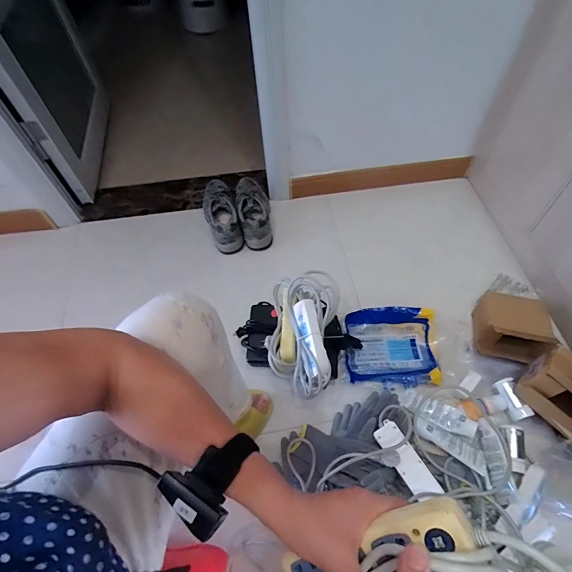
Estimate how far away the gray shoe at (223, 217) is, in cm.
110.7
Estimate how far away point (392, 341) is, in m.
0.83
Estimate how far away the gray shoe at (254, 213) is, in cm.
111.8
